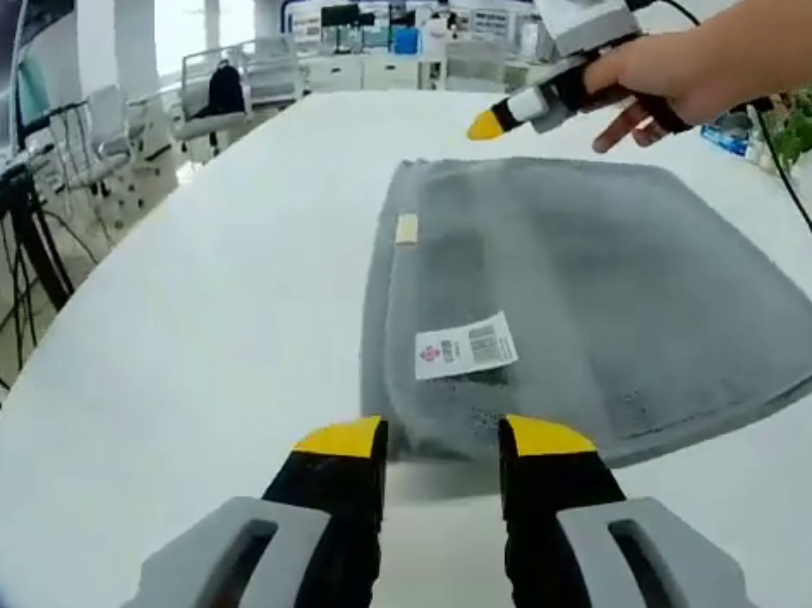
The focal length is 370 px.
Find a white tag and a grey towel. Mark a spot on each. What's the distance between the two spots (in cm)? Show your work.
White tag: pixel (483, 344), depth ≈ 19.0 cm
Grey towel: pixel (663, 335), depth ≈ 19.7 cm
Offset in the image plane ≈ 11.4 cm
Depth offset = 19.7 − 19.0 = 0.7 cm
Total distance = √(offset in the image plane² + depth offset²) = √(11.4² + 0.7²) = 11.4 cm
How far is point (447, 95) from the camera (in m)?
0.896
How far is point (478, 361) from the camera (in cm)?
18.0
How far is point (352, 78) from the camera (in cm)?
230.3
